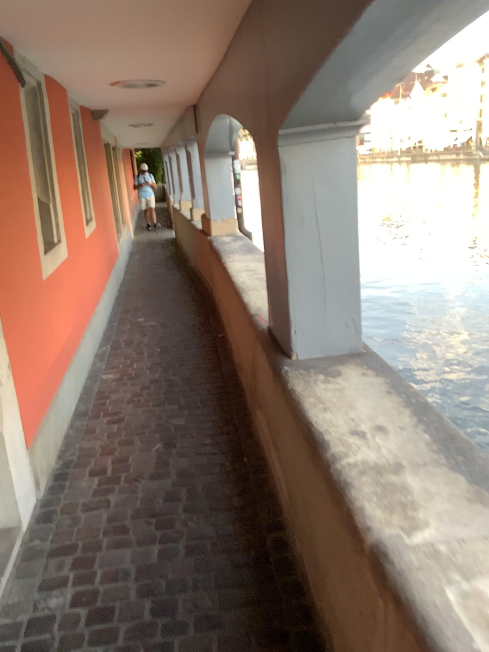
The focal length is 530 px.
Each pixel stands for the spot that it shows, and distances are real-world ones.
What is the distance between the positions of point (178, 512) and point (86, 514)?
396 mm

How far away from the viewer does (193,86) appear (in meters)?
3.87

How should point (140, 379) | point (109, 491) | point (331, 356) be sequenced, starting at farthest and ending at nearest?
point (140, 379) > point (109, 491) > point (331, 356)

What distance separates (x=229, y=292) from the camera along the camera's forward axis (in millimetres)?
3811

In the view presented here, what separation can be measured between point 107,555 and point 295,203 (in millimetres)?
1511

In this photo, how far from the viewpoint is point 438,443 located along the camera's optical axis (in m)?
1.46

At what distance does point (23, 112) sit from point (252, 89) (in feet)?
4.02

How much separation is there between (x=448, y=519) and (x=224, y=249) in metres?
3.85

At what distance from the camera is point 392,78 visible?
139 cm

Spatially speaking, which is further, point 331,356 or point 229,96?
point 229,96

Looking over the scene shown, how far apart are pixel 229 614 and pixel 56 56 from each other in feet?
8.69

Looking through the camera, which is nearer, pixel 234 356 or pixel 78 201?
pixel 234 356

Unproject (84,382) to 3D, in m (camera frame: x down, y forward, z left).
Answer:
(0.40, 3.71, 1.12)

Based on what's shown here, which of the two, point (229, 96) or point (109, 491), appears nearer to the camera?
point (109, 491)

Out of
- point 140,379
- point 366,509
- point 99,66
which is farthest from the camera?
point 140,379

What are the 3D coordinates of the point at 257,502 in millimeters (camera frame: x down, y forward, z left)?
(770, 2312, -51)

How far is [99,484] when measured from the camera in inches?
98.9

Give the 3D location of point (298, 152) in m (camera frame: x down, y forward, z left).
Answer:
(-0.62, 1.93, -0.19)

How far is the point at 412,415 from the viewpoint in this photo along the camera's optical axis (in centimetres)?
163

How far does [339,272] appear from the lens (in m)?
2.08

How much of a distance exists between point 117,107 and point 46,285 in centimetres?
262

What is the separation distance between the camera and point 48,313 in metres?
2.93

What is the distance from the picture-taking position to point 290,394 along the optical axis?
1857 millimetres
